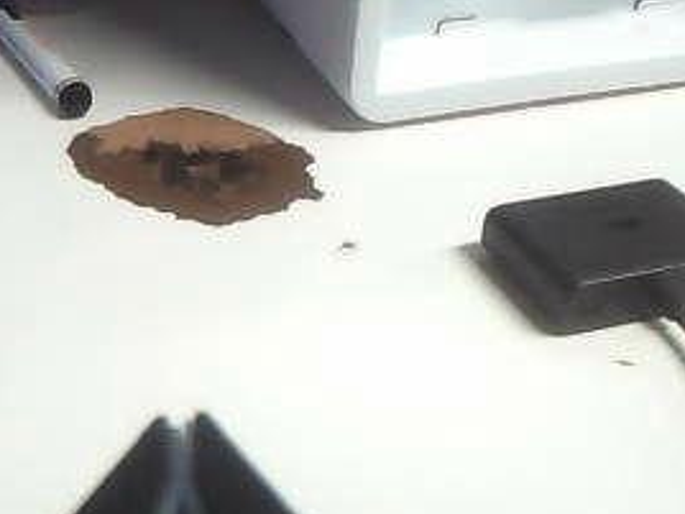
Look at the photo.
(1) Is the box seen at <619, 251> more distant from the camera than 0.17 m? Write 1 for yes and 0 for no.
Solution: 1
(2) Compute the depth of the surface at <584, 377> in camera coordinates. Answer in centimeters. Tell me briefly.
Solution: From the viewpoint of this photo, the surface at <584, 377> is 38 cm away.
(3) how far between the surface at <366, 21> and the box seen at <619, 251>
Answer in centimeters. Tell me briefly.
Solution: As the crow flies, the surface at <366, 21> to the box seen at <619, 251> is 14 cm.
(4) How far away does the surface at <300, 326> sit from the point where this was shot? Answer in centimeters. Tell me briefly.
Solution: The surface at <300, 326> sits 38 cm from the camera.
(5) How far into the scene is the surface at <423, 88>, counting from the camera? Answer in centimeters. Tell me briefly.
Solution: The distance from the camera to the surface at <423, 88> is 48 cm.
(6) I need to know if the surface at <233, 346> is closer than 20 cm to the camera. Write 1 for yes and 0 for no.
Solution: 0
